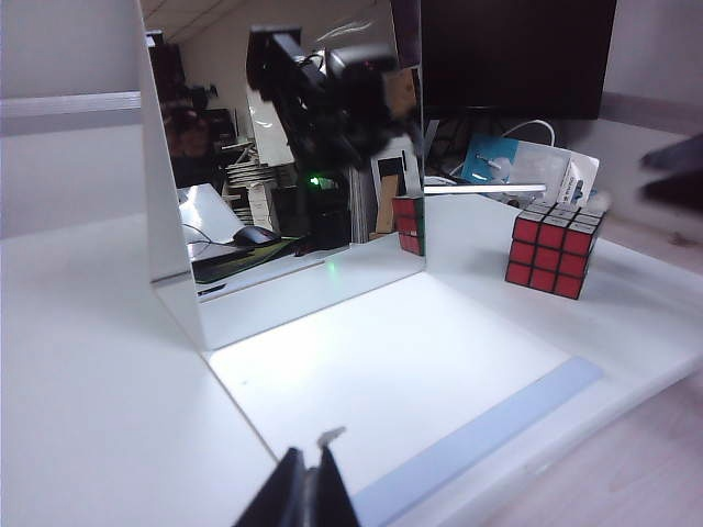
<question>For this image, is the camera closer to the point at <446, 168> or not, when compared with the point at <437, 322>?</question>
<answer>No</answer>
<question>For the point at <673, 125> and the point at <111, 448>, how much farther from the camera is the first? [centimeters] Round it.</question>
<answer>40 cm</answer>
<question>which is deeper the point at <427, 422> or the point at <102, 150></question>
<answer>The point at <102, 150></answer>
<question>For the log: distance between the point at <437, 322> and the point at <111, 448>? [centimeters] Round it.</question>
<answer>21 cm</answer>
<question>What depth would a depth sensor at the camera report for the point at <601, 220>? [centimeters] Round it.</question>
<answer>39 cm</answer>
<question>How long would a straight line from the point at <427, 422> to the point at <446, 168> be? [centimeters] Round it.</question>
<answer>54 cm</answer>
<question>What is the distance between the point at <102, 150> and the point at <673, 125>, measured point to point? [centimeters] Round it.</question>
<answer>69 cm</answer>
